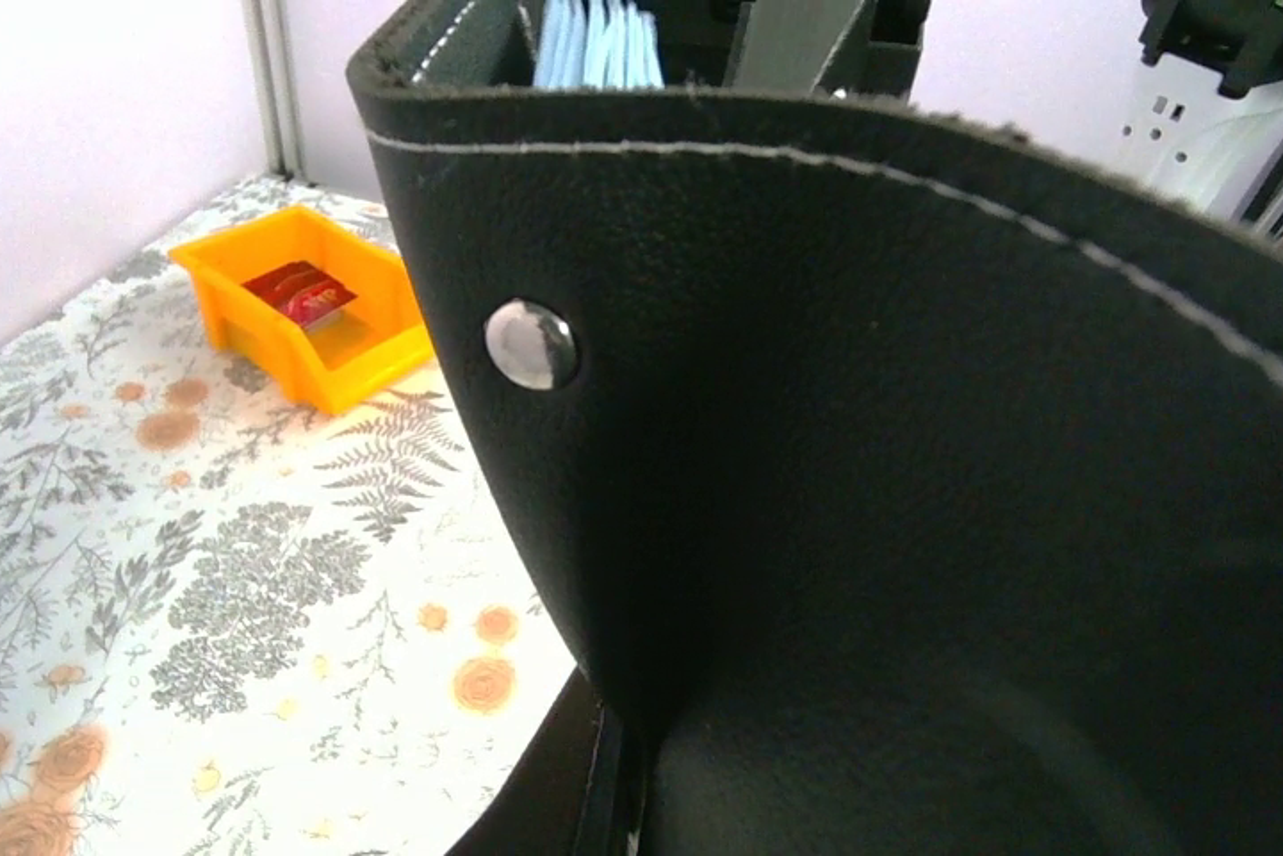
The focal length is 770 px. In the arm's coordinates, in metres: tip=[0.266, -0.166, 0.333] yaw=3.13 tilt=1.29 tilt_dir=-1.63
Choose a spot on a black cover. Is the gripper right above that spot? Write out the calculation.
Black cover: pixel (945, 489)
Going straight down, the gripper lands at: (661, 705)
Gap right in the picture ≈ 0.011 m
Gap up in the picture ≈ -0.014 m (measured in the arm's xy plane; from this camera angle, the point appears above the landing spot)
Picture right, in the arm's axes = (cos(yaw), sin(yaw)) = (cos(3.13), sin(3.13)) = (-1.000, 0.012)
Picture up, in the arm's axes = (-sin(yaw), cos(yaw)) = (-0.012, -1.000)
Move = gap right × picture right + gap up × picture up = 0.011 × (-1.000, 0.012) + (-0.014) × (-0.012, -1.000) = (-0.011, 0.014) m
New position = tip + move = (0.266, -0.166) + (-0.011, 0.014) = (0.255, -0.152) m
Distance to move = √((-0.011)² + 0.014²) = 0.018 m
Lined up (within 0.02 m)? 0.018 < 0.02, so yes
